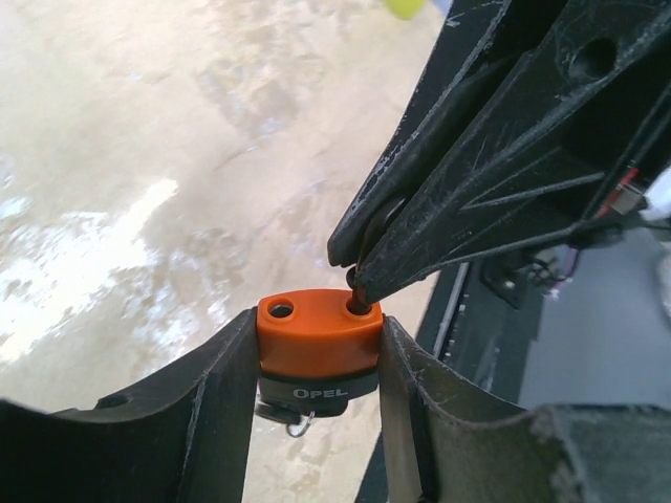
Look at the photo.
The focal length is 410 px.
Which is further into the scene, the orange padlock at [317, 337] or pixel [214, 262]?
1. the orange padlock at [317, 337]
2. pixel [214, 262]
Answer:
2.
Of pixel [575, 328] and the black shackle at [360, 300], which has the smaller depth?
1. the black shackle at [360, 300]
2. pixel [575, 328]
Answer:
1.
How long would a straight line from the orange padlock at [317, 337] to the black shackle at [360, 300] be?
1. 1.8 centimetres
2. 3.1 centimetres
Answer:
1.
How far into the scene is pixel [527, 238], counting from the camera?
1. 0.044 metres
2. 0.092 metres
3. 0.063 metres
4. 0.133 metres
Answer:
4.
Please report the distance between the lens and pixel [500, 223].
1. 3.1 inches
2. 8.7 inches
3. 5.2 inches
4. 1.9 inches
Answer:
3.
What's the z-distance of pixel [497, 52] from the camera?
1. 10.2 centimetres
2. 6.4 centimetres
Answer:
1.
